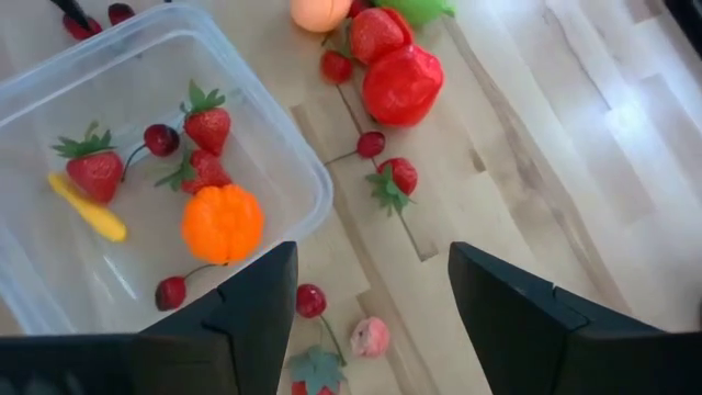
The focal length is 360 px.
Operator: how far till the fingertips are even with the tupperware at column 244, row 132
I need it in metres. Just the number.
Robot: 0.184
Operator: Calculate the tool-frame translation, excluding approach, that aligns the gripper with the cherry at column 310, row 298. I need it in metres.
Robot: left by 0.037; down by 0.094
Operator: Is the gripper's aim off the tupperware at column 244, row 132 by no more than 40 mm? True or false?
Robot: false
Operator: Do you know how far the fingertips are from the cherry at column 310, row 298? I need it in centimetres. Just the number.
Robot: 14.6
